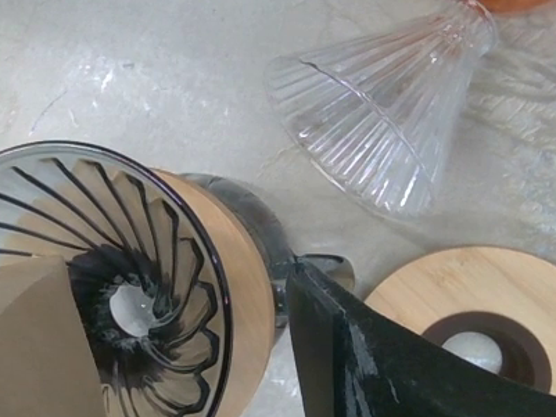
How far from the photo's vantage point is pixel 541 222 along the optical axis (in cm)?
30.4

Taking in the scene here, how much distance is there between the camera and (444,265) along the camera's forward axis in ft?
0.945

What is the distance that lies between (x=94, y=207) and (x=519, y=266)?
189 millimetres

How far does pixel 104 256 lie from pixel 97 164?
4.6 cm

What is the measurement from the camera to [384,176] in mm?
313

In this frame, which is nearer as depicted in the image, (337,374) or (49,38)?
(337,374)

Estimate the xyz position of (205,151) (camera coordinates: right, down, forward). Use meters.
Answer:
(-0.040, -0.030, 0.327)

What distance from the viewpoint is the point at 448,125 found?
30.3cm

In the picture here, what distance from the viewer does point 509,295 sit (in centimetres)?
28.4

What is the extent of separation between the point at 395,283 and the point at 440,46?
10.7 cm

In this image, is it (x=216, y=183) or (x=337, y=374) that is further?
(x=216, y=183)

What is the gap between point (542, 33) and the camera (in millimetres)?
301

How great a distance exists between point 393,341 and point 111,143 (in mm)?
270

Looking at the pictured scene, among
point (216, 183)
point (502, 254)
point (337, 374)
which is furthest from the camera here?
point (216, 183)

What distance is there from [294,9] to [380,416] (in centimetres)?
26.9

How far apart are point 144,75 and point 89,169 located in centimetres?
16.0

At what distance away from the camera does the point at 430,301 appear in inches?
11.44

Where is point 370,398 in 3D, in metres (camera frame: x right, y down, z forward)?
(0.013, 0.026, 0.085)

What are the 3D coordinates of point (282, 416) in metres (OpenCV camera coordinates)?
(0.002, 0.114, 0.328)

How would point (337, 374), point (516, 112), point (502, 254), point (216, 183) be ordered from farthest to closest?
point (216, 183), point (516, 112), point (502, 254), point (337, 374)

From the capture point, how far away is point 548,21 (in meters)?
0.300

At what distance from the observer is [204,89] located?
32.6cm
